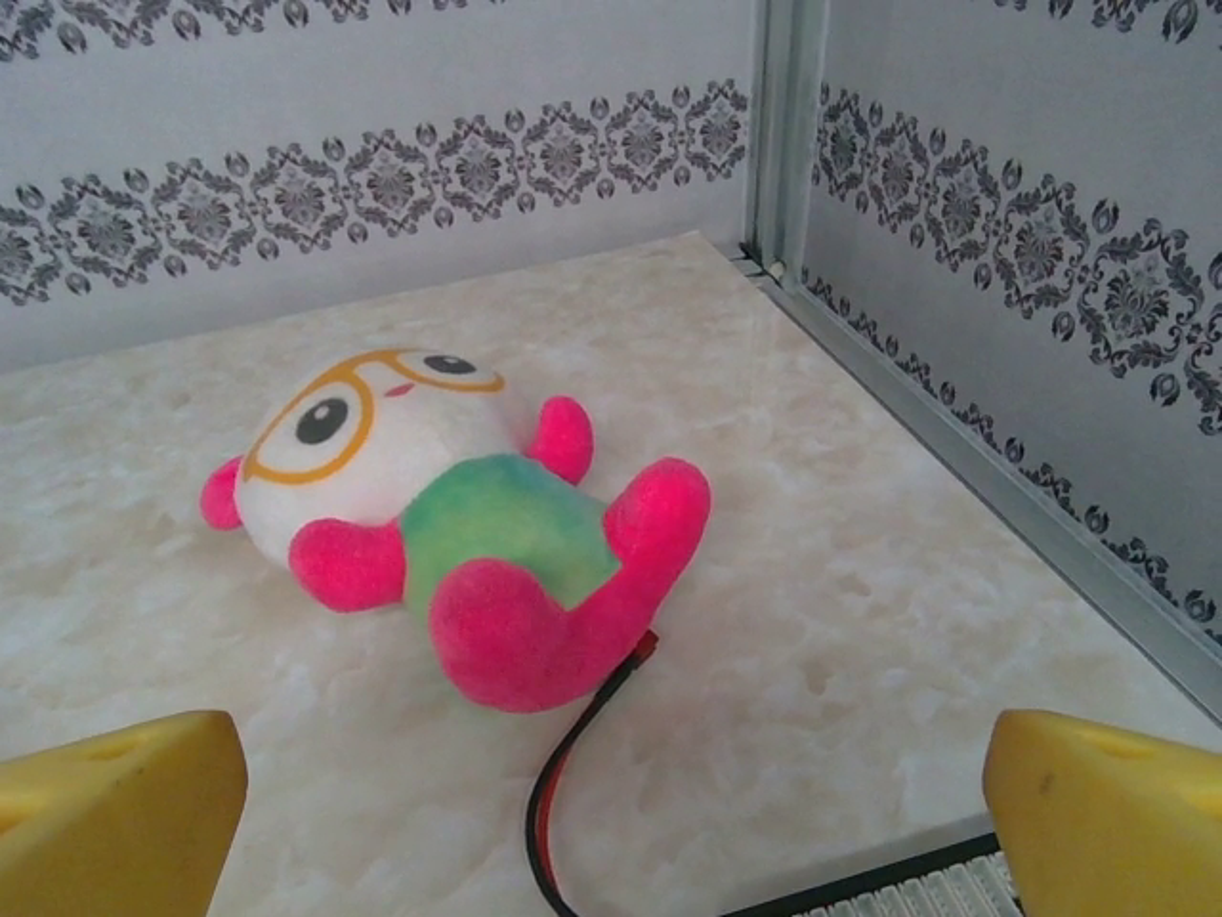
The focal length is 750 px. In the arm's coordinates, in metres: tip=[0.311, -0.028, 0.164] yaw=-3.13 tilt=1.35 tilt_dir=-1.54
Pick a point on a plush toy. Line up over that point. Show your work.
Plush toy: at (461, 518)
Going straight down, the gripper lands: below the picture
Gap right in the picture ≈ -0.058 m
Gap up in the picture ≈ 0.141 m
Picture right, in the arm's axes = (cos(yaw), sin(yaw)) = (cos(-3.13), sin(-3.13)) = (-1.000, -0.012)
Picture up, in the arm's axes = (-sin(yaw), cos(yaw)) = (0.012, -1.000)
Move = gap right × picture right + gap up × picture up = -0.058 × (-1.000, -0.012) + 0.141 × (0.012, -1.000) = (0.060, -0.140) m
New position = tip + move = (0.311, -0.028) + (0.060, -0.140) = (0.371, -0.168) m
Length of the move = √(0.060² + (-0.140)²) = 0.152 m
Already lined up (within 0.02 m)? 0.152 ≥ 0.02, so no
